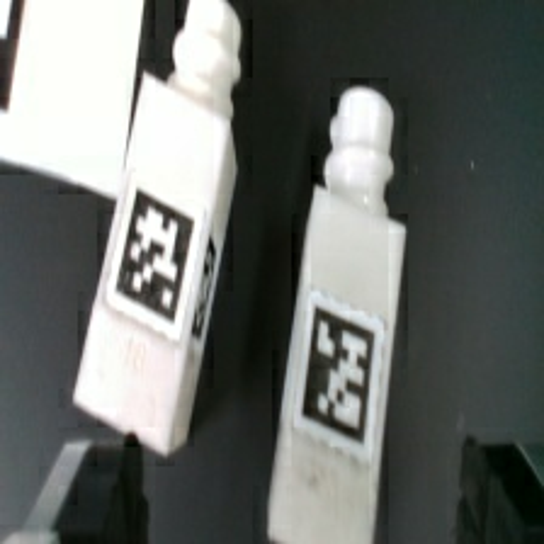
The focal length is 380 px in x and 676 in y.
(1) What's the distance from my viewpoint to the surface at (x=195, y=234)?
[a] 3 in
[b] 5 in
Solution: [b] 5 in
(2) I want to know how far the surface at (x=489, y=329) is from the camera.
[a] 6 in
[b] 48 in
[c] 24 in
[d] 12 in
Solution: [a] 6 in
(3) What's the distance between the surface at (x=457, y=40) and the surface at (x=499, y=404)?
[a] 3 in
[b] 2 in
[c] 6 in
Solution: [a] 3 in
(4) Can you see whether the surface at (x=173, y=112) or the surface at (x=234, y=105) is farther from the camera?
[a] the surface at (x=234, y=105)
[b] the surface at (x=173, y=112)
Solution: [a] the surface at (x=234, y=105)
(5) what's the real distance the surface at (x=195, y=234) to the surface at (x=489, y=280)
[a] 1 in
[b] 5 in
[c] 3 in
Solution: [b] 5 in
